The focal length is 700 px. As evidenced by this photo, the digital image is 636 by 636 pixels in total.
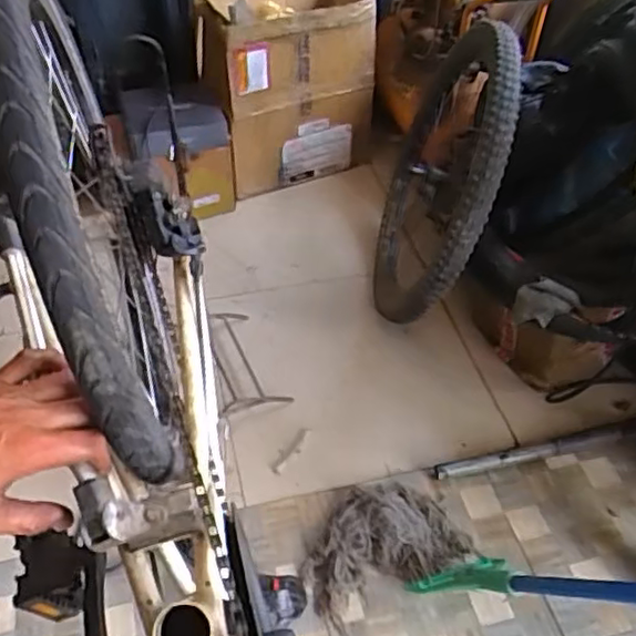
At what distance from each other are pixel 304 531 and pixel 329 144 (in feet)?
3.647

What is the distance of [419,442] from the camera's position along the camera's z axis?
1.488 metres

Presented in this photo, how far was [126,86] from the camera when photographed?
174.9 cm

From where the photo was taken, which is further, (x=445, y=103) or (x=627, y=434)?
(x=445, y=103)

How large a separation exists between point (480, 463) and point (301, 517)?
374 mm

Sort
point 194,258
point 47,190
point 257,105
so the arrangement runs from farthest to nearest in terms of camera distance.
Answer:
point 257,105
point 194,258
point 47,190

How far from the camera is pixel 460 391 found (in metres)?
1.579

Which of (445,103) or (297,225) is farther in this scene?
(297,225)

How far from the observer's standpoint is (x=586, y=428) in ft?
4.922

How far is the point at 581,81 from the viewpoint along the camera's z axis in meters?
1.384

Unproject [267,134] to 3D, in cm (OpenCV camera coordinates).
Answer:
(-13.6, -49.5, 189.0)

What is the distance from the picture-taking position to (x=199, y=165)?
1.817 metres

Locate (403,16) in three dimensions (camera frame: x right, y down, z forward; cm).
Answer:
(24.7, -86.9, 201.5)

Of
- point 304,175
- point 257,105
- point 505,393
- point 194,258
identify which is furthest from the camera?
point 304,175

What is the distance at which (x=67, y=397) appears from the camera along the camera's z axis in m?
0.501

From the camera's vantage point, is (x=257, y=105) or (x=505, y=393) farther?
(x=257, y=105)

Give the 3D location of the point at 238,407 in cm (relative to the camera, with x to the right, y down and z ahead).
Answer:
(-16.8, 18.9, 148.3)

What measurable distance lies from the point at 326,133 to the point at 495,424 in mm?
946

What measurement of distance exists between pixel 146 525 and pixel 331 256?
1.437 metres

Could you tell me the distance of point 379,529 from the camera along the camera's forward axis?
1.312m

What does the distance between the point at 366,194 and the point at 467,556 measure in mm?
1124

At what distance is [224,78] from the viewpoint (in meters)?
1.730

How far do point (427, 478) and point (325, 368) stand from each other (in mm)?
339
